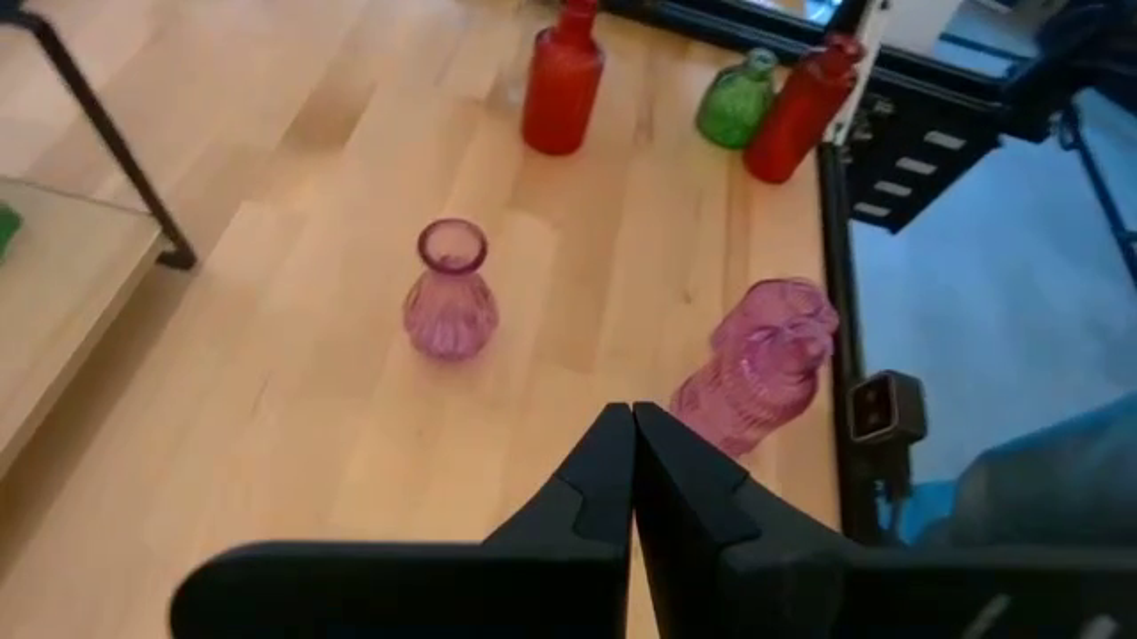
Would pushing the green vase @ <736, 103> to the left, as seen from the camera, move it toward the pink vase @ <452, 304>?
[A] no
[B] yes
B
In a depth image where larger numbers mean farther from the camera, which would have the larger value, the pink vase @ <452, 304> or the green vase @ <736, 103>?
[A] the green vase
[B] the pink vase
A
In a top-to-bottom list of what's in the photo, would the pink vase @ <452, 304> be placed after the green vase @ <736, 103>?
[A] no
[B] yes
B
If someone said the pink vase @ <452, 304> is nearer the camera than the green vase @ <736, 103>, would they be wrong or right?
[A] right
[B] wrong
A
If a detector's box for the pink vase @ <452, 304> landed squarely on the green vase @ <736, 103>, is the box displaced to the left or right of where it belongs?
[A] left
[B] right
B
